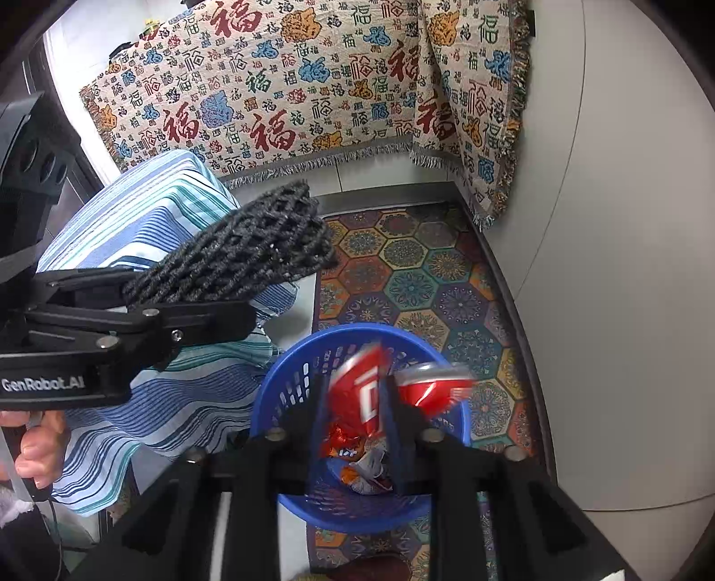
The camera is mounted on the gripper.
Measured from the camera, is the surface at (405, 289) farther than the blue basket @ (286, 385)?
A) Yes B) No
A
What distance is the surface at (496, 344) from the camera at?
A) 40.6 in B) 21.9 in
B
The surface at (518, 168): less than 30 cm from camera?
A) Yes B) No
B
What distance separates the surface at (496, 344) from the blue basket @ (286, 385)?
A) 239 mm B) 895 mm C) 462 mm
C
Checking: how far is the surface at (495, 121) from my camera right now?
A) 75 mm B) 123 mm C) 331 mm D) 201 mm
C
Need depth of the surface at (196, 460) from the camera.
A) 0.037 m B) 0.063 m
B
